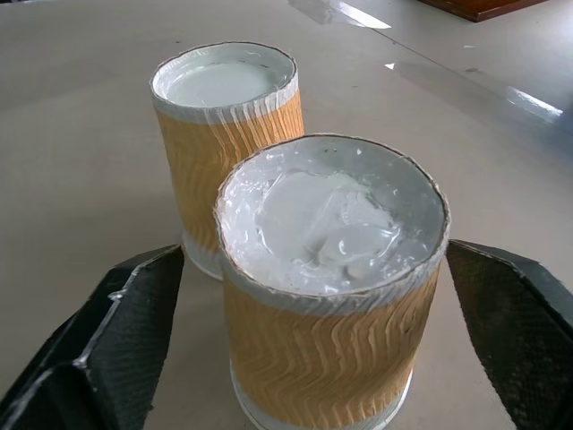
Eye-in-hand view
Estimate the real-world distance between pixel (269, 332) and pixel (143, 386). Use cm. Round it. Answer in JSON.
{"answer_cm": 3}

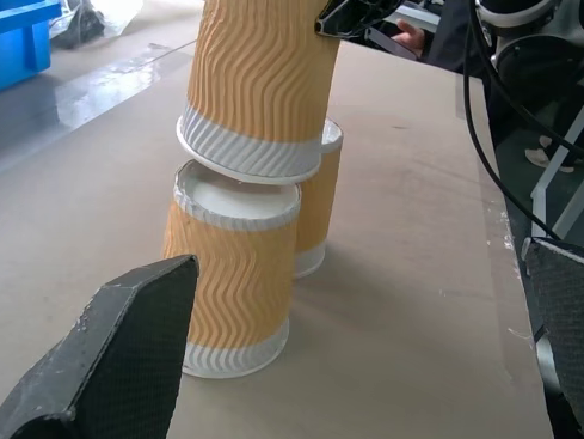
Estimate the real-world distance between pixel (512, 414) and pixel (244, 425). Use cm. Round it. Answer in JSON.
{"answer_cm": 14}

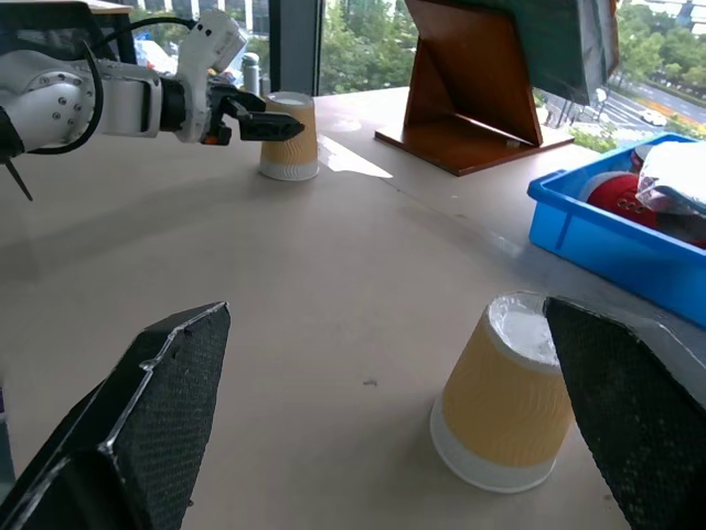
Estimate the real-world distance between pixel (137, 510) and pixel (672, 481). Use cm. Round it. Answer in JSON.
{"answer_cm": 8}

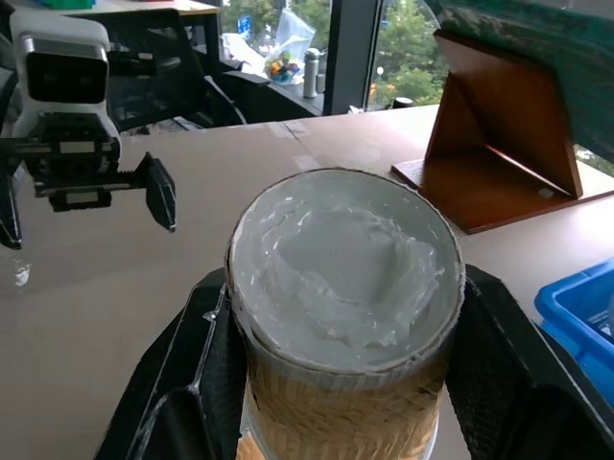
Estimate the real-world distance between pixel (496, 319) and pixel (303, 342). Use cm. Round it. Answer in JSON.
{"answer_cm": 3}

